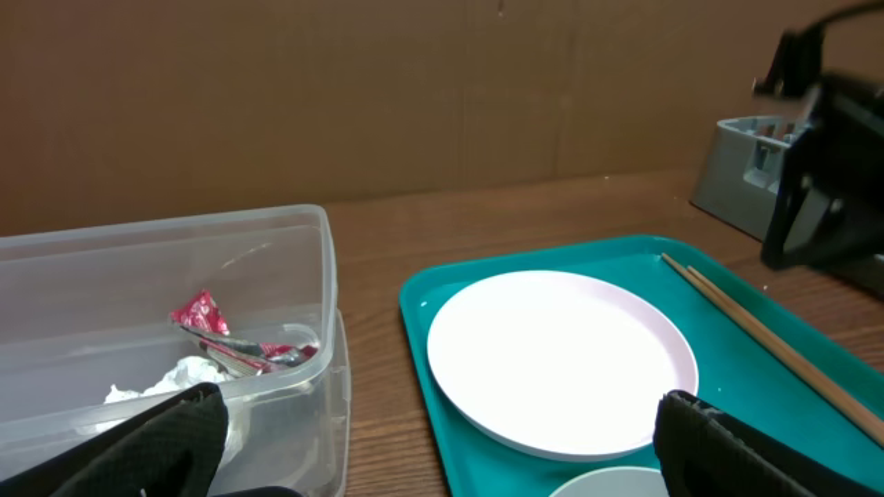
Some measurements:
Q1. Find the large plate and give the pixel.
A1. (560, 359)

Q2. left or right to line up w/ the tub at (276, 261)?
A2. left

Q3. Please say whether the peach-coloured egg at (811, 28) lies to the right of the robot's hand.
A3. not found

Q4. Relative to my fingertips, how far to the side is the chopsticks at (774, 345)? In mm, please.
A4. 255 millimetres to the right

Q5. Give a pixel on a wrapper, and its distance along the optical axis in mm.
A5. (205, 318), 328 millimetres

